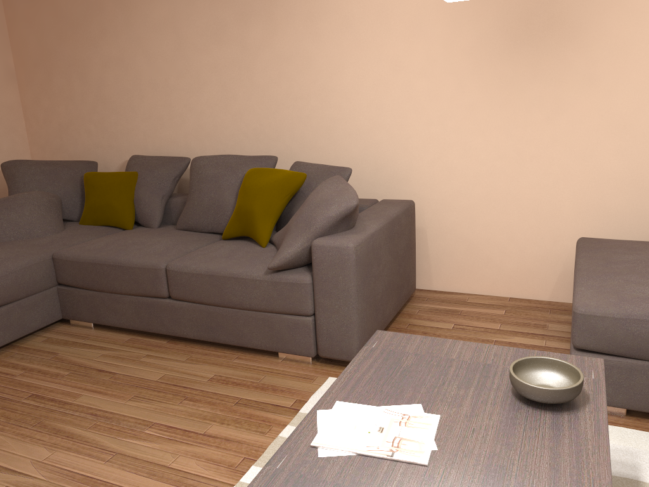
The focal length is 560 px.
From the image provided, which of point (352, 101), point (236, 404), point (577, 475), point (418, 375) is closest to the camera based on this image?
point (577, 475)

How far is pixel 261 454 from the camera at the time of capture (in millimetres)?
2489

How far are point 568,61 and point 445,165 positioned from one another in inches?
40.8

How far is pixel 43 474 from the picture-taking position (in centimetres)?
244

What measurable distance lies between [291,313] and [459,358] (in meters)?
1.36

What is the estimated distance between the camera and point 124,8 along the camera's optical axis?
490 cm

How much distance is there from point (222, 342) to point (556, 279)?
2.37m

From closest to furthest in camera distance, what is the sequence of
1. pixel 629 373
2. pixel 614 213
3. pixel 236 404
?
1. pixel 629 373
2. pixel 236 404
3. pixel 614 213

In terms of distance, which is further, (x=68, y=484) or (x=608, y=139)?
(x=608, y=139)

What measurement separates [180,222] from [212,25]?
1652mm

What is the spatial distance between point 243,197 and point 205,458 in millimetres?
1849

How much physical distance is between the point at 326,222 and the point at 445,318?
129cm

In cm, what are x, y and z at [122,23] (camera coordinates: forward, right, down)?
(495, -178, -194)

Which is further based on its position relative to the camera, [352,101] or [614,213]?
[352,101]

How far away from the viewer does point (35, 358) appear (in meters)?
3.57

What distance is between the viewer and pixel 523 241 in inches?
158

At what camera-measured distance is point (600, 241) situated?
348 centimetres

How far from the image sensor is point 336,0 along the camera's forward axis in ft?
13.5

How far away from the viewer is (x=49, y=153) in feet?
18.8

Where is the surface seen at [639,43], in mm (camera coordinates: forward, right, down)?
(3436, 1928, -1222)

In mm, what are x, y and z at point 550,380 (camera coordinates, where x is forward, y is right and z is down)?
(1852, 745, 452)

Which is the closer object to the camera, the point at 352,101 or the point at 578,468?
the point at 578,468

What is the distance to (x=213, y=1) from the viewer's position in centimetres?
453
